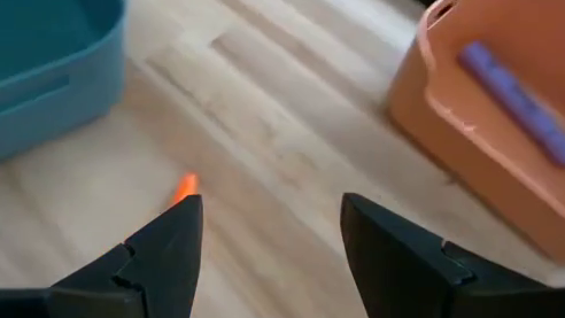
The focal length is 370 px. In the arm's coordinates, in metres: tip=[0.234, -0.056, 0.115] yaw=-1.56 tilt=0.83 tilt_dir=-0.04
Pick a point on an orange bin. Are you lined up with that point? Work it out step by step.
Orange bin: at (513, 8)
Where the gripper would land if lowered vertically: (246, 273)
Offset right in the picture ≈ 0.205 m
Offset up in the picture ≈ 0.192 m
Picture right, in the arm's axes = (cos(yaw), sin(yaw)) = (cos(-1.56), sin(-1.56)) = (0.011, -1.000)
Picture up, in the arm's axes = (-sin(yaw), cos(yaw)) = (1.000, 0.011)
Move = offset right × picture right + offset up × picture up = 0.205 × (0.011, -1.000) + 0.192 × (1.000, 0.011) = (0.194, -0.203) m
New position = tip + move = (0.234, -0.056) + (0.194, -0.203) = (0.428, -0.259) m
Length of the move = √(0.194² + (-0.203)²) = 0.281 m
Lined up (within 0.02 m)? 0.281 ≥ 0.02, so no
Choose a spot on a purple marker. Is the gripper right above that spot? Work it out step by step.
Purple marker: at (495, 77)
Where the gripper would land if lowered vertically: (246, 273)
Offset right in the picture ≈ 0.203 m
Offset up in the picture ≈ 0.152 m
Picture right, in the arm's axes = (cos(yaw), sin(yaw)) = (cos(-1.56), sin(-1.56)) = (0.011, -1.000)
Picture up, in the arm's axes = (-sin(yaw), cos(yaw)) = (1.000, 0.011)
Move = offset right × picture right + offset up × picture up = 0.203 × (0.011, -1.000) + 0.152 × (1.000, 0.011) = (0.154, -0.201) m
New position = tip + move = (0.234, -0.056) + (0.154, -0.201) = (0.388, -0.257) m
Length of the move = √(0.154² + (-0.201)²) = 0.253 m
Lined up (within 0.02 m)? 0.253 ≥ 0.02, so no
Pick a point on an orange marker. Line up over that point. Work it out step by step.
Orange marker: at (192, 185)
Where the gripper would land if lowered vertically: (246, 273)
Offset right in the picture ≈ -0.036 m
Offset up in the picture ≈ 0.054 m
Picture right, in the arm's axes = (cos(yaw), sin(yaw)) = (cos(-1.56), sin(-1.56)) = (0.011, -1.000)
Picture up, in the arm's axes = (-sin(yaw), cos(yaw)) = (1.000, 0.011)
Move = offset right × picture right + offset up × picture up = -0.036 × (0.011, -1.000) + 0.054 × (1.000, 0.011) = (0.054, 0.037) m
New position = tip + move = (0.234, -0.056) + (0.054, 0.037) = (0.288, -0.019) m
Length of the move = √(0.054² + 0.037²) = 0.065 m
Lined up before the move (within 0.02 m)? 0.065 ≥ 0.02, so no
